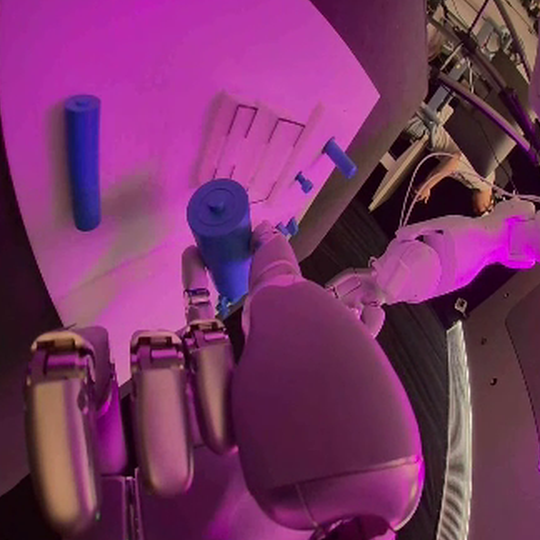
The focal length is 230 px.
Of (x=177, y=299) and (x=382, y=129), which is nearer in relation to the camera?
(x=177, y=299)

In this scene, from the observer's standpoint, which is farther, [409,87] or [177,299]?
[409,87]

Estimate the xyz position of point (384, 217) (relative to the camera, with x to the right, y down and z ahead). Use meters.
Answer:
(1.203, -0.465, 2.215)

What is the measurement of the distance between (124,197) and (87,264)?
0.044 meters

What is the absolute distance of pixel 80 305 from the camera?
4.96 inches

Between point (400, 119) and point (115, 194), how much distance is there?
606mm

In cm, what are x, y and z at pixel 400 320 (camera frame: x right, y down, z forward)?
(114.1, 32.1, 175.4)

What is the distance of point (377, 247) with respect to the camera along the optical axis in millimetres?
2215

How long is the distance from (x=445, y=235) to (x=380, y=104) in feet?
0.678

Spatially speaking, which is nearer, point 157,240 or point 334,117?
point 157,240

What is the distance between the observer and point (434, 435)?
1321mm

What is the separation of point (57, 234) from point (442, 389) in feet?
8.526

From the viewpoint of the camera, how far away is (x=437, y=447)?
128.2 centimetres

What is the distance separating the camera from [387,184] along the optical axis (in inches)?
60.46

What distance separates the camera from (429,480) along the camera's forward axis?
1071mm

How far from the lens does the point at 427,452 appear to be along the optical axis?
1.190m

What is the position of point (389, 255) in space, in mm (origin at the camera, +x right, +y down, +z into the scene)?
(207, -24, 365)

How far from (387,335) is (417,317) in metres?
0.774

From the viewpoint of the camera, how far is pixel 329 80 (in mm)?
182

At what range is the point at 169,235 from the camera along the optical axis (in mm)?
168

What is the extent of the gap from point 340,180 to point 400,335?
1.596 m

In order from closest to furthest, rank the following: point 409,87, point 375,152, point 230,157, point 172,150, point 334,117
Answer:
point 172,150, point 230,157, point 334,117, point 409,87, point 375,152

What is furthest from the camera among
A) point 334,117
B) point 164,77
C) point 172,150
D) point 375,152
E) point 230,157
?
point 375,152
